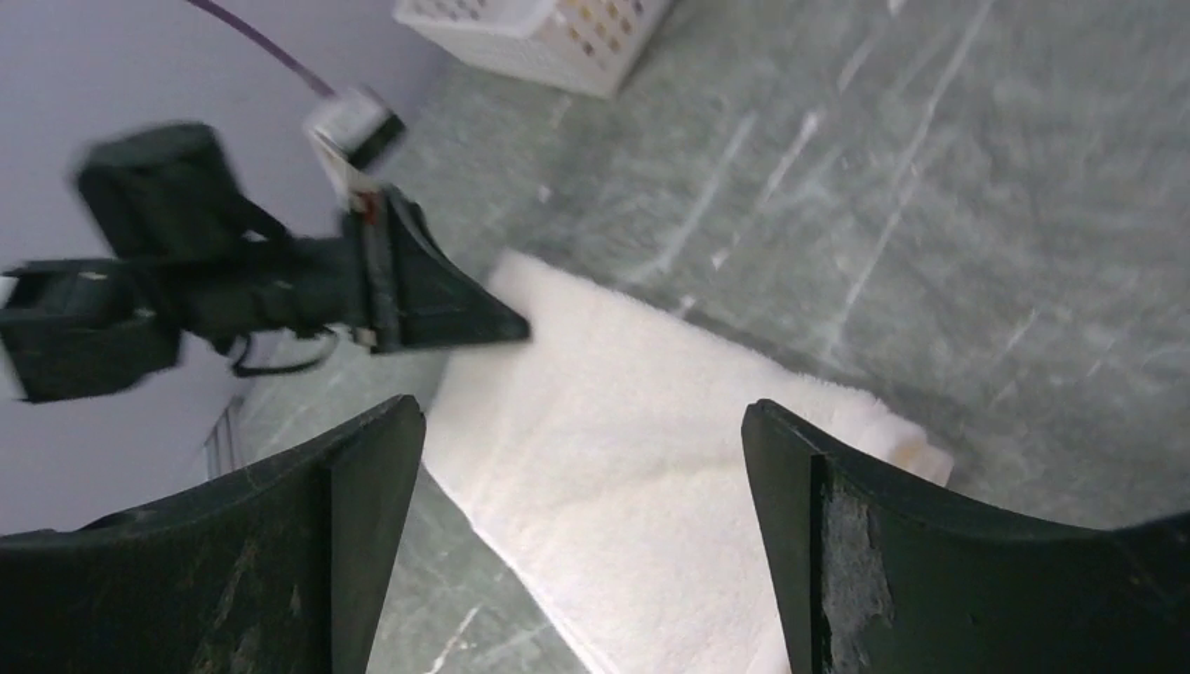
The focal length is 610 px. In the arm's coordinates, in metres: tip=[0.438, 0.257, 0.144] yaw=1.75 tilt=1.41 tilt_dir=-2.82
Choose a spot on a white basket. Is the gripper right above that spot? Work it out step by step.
White basket: at (559, 42)
Going straight down, the gripper lands at: (817, 505)
Error right in the image ≈ -0.099 m
Error up in the image ≈ 0.304 m
Image right, in the arm's axes = (cos(yaw), sin(yaw)) = (cos(1.75), sin(1.75)) = (-0.178, 0.984)
Image up, in the arm's axes = (-sin(yaw), cos(yaw)) = (-0.984, -0.178)
Move = error right * image right + error up * image up = -0.099 * (-0.178, 0.984) + 0.304 * (-0.984, -0.178) = (-0.282, -0.152) m
Goal = tip + move = (0.438, 0.257) + (-0.282, -0.152) = (0.156, 0.105) m
Length of the move = sqrt((-0.282)^2 + (-0.152)^2) = 0.320 m
Lined up (within 0.02 m)? 0.320 >= 0.02, so no
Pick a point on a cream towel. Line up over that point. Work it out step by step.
Cream towel: at (584, 457)
Going straight down, the gripper lands at: (817, 505)
Error right in the image ≈ -0.108 m
Error up in the image ≈ 0.036 m
Image right, in the arm's axes = (cos(yaw), sin(yaw)) = (cos(1.75), sin(1.75)) = (-0.178, 0.984)
Image up, in the arm's axes = (-sin(yaw), cos(yaw)) = (-0.984, -0.178)
Move = error right * image right + error up * image up = -0.108 * (-0.178, 0.984) + 0.036 * (-0.984, -0.178) = (-0.016, -0.113) m
Goal = tip + move = (0.438, 0.257) + (-0.016, -0.113) = (0.422, 0.144) m
Length of the move = sqrt((-0.016)^2 + (-0.113)^2) = 0.114 m
Lined up to begin with (within 0.02 m)? 0.114 >= 0.02, so no
